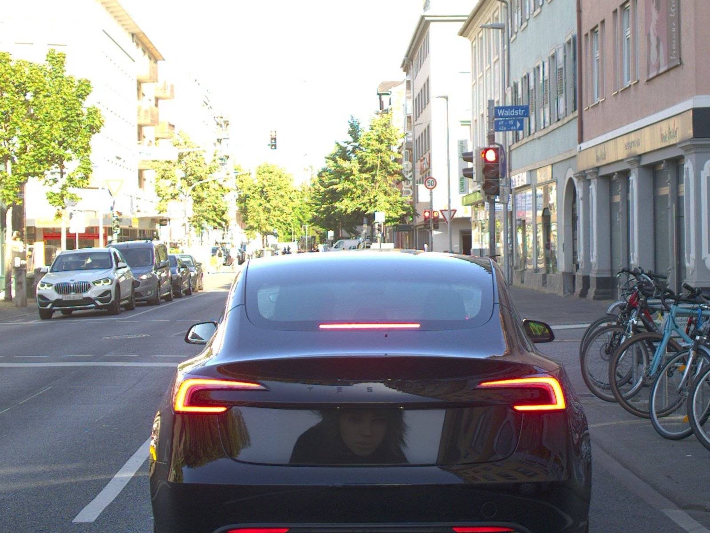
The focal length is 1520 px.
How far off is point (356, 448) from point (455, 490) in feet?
1.39

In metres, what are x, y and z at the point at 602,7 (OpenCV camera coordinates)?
(6.24, -6.49, 38.33)

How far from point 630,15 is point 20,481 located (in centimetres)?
2756

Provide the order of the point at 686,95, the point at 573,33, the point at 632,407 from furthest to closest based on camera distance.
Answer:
the point at 573,33, the point at 686,95, the point at 632,407

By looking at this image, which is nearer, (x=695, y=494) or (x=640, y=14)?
(x=695, y=494)

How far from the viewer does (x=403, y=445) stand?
18.8 feet

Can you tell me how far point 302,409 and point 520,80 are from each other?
5145 centimetres

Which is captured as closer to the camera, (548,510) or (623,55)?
(548,510)

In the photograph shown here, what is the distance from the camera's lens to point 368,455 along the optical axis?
5.73 m

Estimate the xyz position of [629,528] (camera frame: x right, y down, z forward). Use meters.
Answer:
(1.43, 1.36, 7.93)

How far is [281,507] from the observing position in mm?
5676

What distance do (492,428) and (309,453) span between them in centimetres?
69

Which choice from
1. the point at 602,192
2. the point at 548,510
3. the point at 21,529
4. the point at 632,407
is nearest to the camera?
the point at 548,510

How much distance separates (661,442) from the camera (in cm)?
1118

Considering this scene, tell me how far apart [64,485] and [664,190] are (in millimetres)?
24406

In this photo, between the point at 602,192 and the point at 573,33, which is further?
the point at 573,33

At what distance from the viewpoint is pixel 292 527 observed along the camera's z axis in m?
5.67

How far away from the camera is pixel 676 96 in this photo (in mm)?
30051

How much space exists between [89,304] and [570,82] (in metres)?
16.0

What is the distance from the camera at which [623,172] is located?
3599 cm

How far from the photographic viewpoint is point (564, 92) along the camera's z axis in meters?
45.0

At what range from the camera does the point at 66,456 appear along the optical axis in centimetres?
1090

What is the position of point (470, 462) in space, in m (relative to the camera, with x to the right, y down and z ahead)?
(0.44, 0.74, 5.76)
